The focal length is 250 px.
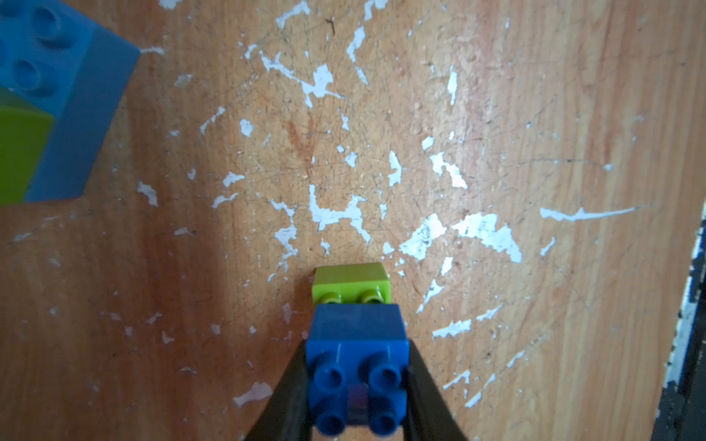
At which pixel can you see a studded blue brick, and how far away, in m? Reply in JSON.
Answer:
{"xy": [357, 332], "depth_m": 0.079}

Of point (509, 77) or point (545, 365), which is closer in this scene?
point (509, 77)

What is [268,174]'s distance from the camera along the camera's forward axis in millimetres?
108

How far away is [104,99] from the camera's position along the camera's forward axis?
9.2 cm

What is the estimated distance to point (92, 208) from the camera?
0.345 ft

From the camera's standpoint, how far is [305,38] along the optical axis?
101mm

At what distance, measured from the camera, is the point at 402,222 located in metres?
0.12

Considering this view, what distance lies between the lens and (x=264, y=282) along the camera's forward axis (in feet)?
0.38

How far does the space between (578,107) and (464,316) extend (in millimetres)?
106

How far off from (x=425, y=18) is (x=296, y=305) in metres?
0.13

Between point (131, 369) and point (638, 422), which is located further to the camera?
point (638, 422)

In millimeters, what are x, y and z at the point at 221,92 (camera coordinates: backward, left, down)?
(-102, 56, -47)

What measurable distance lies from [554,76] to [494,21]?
0.04 meters

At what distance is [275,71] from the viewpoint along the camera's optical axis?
0.335 feet

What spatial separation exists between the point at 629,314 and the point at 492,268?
84mm

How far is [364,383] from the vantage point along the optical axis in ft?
0.25

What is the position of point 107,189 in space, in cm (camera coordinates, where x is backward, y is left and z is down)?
(-10.5, 10.6, -0.9)
